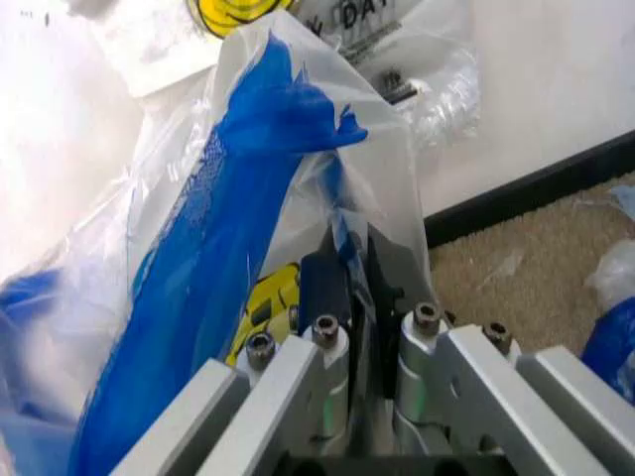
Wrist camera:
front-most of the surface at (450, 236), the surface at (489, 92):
The surface at (489, 92).
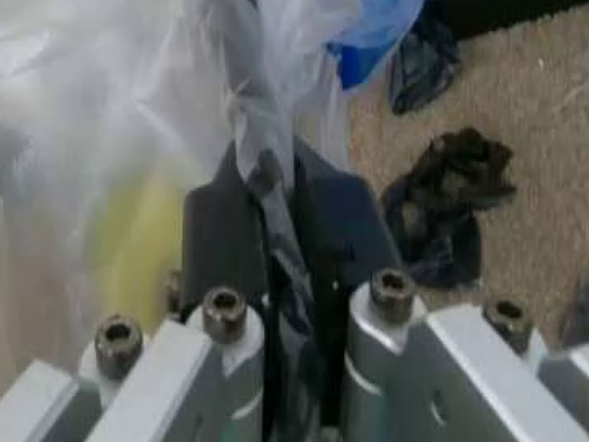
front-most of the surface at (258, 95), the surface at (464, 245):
The surface at (258, 95).
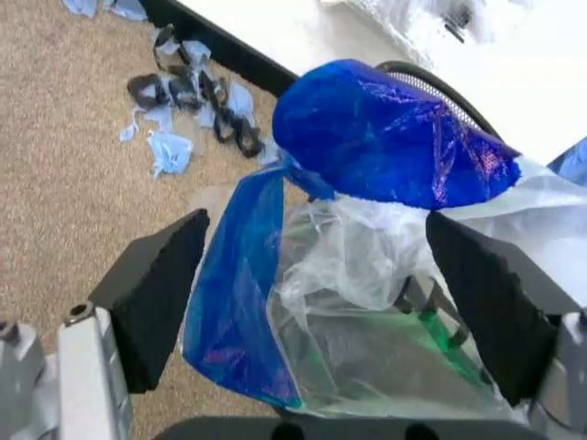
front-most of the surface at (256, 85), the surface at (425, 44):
The surface at (425, 44).
